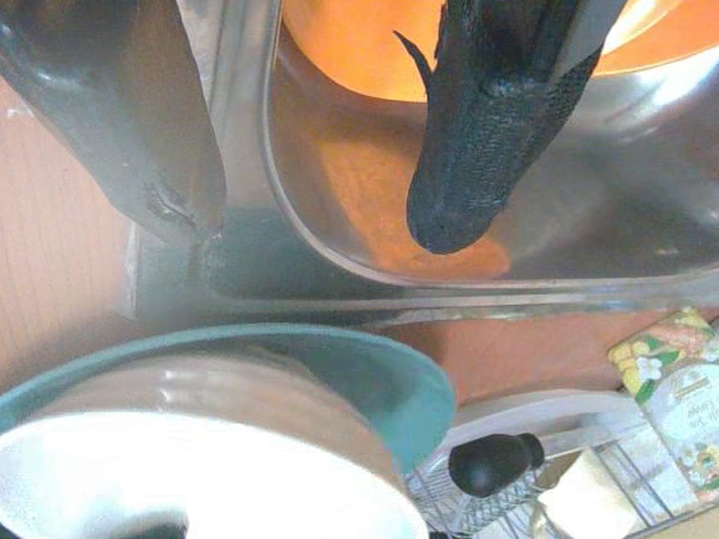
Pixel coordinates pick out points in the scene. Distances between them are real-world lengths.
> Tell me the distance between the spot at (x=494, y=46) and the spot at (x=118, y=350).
Around 16.1 cm
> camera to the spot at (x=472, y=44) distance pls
Around 6.1 cm
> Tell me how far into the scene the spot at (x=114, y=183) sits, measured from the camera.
Around 7.3 cm
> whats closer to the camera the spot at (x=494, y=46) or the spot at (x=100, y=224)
The spot at (x=494, y=46)
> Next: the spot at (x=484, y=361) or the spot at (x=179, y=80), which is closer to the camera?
The spot at (x=179, y=80)
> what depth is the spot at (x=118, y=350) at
Around 17.6 cm
